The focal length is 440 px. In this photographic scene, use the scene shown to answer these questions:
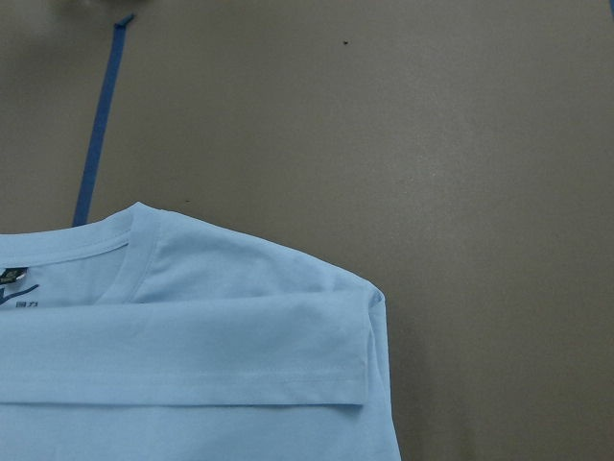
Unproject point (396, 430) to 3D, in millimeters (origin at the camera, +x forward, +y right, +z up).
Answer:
(258, 51, -117)

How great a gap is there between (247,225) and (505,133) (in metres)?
0.196

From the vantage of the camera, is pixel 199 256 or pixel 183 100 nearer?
pixel 199 256

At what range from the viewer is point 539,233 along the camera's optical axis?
0.293 metres

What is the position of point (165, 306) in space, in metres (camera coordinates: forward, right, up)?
(0.286, -0.092, -0.050)

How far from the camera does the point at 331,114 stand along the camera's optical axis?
1.088 ft

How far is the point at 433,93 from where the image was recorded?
1.096 feet

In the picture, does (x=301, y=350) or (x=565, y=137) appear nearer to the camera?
(x=301, y=350)

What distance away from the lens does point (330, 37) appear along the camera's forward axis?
0.356m

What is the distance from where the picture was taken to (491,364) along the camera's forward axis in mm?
267

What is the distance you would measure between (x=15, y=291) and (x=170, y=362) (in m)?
0.119

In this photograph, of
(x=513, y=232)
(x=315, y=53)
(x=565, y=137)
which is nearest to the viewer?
(x=513, y=232)

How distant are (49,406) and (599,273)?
1.158 ft

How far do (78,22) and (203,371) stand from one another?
1.011 feet

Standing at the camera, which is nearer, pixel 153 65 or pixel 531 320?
pixel 531 320

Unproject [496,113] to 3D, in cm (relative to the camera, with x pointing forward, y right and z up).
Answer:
(32.6, 13.8, 8.5)

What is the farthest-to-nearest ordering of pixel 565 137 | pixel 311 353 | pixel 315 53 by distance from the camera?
pixel 315 53, pixel 565 137, pixel 311 353

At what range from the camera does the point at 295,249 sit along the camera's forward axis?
11.71 inches

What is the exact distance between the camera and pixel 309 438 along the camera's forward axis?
25.7cm

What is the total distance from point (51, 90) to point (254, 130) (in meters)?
0.168

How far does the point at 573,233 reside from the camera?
0.292 meters

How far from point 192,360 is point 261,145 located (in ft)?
0.511

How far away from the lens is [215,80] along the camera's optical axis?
0.347 m
